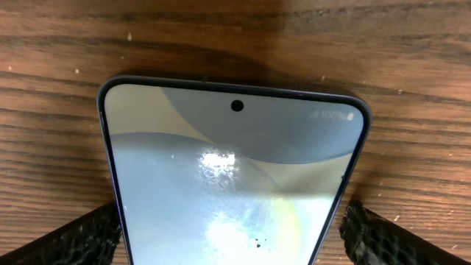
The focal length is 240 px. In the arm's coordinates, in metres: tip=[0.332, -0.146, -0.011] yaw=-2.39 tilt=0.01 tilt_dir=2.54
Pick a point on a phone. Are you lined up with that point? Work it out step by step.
Phone: pixel (235, 183)
Going straight down, the gripper lands at: (233, 217)
Error right in the picture ≈ 0.000 m
Error up in the picture ≈ 0.021 m
Picture right, in the arm's axes = (cos(yaw), sin(yaw)) = (cos(-2.39), sin(-2.39)) = (-0.731, -0.683)
Picture up, in the arm's axes = (-sin(yaw), cos(yaw)) = (0.683, -0.731)
Move = error right × picture right + error up × picture up = 0.000 × (-0.731, -0.683) + 0.021 × (0.683, -0.731) = (0.014, -0.015) m
Goal = tip + move = (0.332, -0.146) + (0.014, -0.015) = (0.346, -0.161) m
Length of the move = √(0.014² + (-0.015)²) = 0.021 m
Lined up (within 0.02 m)? 0.021 ≥ 0.02, so no
